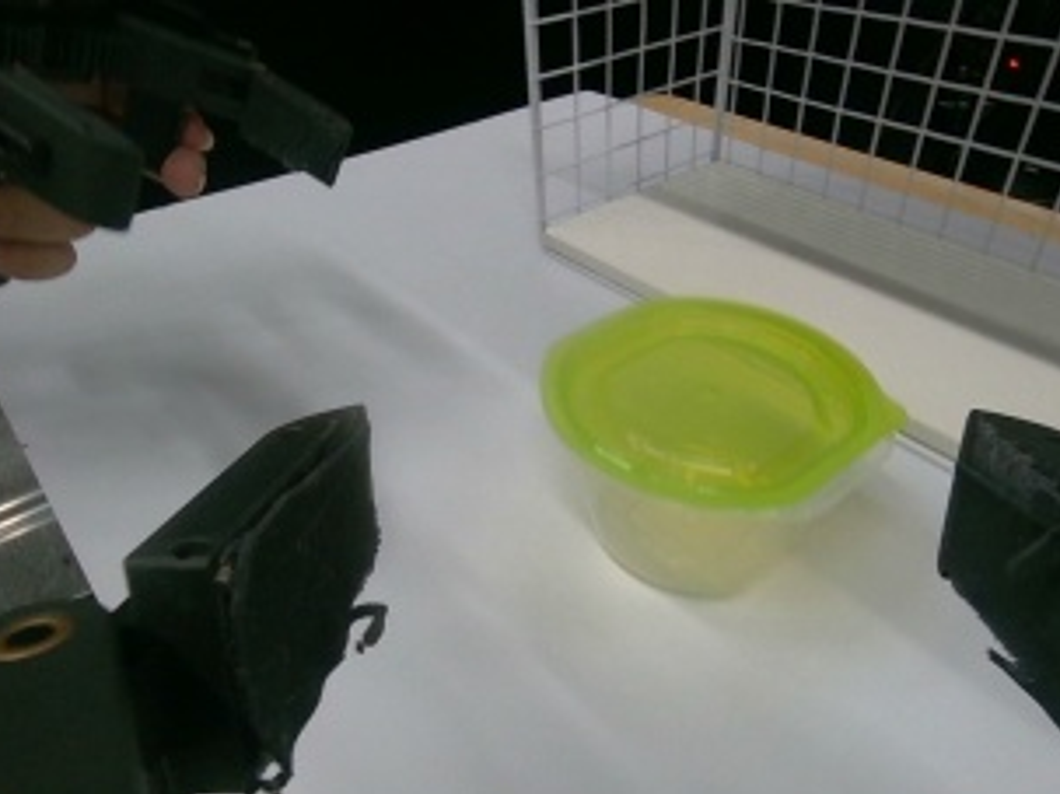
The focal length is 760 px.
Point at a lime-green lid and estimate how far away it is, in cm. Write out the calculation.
Pixel: (711, 400)
Endpoints: (546, 360), (876, 443)
Span in the image = √((876 - 546)² + (443 - 360)²) = 340 px
Physical span ≈ 10.6 cm
Distance from the camera = focal length · physical span / span in the image = 760 · 10.6 / 340 = 23.7 cm
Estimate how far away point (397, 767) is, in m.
0.214
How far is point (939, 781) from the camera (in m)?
0.208
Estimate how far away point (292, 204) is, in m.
0.501
